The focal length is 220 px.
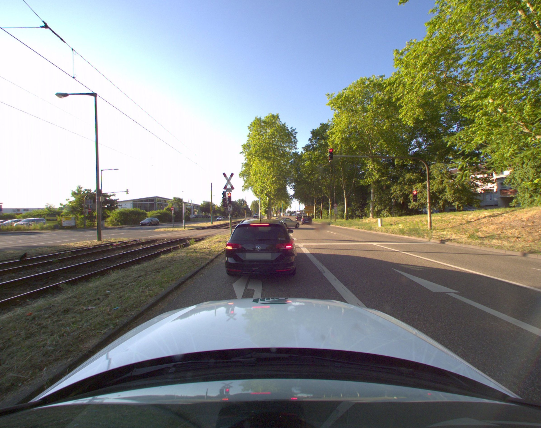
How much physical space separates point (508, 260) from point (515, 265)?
80cm

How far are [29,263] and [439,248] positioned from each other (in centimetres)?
1692

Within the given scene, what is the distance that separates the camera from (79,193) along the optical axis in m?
38.0

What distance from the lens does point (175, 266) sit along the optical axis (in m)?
6.12

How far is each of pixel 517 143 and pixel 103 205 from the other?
178ft

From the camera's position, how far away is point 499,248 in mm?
8860

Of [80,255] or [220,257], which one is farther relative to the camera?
[80,255]

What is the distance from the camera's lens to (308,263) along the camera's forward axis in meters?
6.96

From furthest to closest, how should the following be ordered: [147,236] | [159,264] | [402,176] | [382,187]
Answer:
1. [382,187]
2. [402,176]
3. [147,236]
4. [159,264]

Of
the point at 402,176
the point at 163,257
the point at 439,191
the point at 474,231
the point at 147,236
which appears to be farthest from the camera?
the point at 402,176

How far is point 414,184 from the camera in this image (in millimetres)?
27287

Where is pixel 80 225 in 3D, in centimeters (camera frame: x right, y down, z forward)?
(-3140, 190, 3567)

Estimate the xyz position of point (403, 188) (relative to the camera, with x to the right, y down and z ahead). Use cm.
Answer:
(1671, -310, 2779)

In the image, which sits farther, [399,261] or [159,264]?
[399,261]

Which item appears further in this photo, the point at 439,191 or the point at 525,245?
the point at 439,191

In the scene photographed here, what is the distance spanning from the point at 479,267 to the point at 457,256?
1980mm

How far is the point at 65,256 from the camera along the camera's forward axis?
9854mm

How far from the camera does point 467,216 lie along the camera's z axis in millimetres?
15772

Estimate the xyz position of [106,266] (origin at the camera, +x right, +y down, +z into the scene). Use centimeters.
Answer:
(-558, 177, 731)

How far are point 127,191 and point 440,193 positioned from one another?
142ft

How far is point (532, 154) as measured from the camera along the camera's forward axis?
13.8m

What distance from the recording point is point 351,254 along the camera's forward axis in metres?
8.49

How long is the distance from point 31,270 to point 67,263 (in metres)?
1.21
